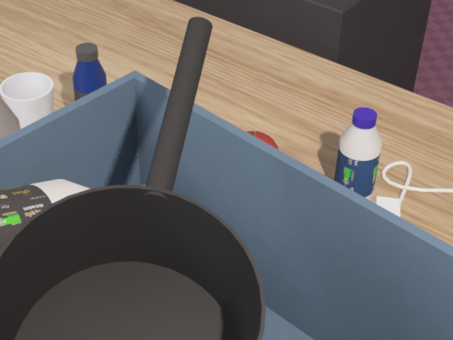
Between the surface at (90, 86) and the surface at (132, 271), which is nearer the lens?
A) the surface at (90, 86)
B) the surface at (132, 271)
B)
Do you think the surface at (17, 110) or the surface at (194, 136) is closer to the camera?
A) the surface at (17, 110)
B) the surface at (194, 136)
B)
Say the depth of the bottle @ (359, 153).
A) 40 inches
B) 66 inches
A)
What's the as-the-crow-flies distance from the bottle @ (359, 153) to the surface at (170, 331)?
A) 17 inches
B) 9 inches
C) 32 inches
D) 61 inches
A)
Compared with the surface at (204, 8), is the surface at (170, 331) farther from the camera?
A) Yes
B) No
B)
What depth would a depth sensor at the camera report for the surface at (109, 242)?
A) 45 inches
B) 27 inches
B)
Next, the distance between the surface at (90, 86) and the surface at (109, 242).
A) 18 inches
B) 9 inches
A)
